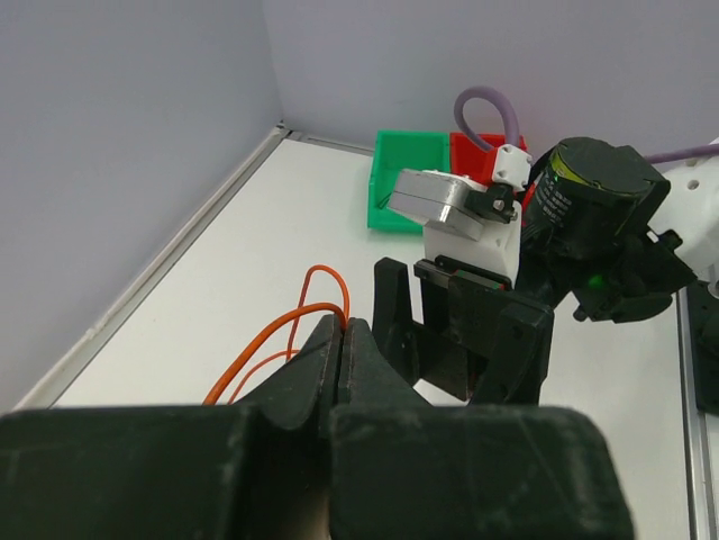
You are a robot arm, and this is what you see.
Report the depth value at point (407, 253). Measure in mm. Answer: 671mm
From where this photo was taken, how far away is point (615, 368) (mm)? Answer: 537mm
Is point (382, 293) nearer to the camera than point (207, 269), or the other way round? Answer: Point (382, 293)
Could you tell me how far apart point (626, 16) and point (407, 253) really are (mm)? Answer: 442mm
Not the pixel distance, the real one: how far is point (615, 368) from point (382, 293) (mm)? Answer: 407mm
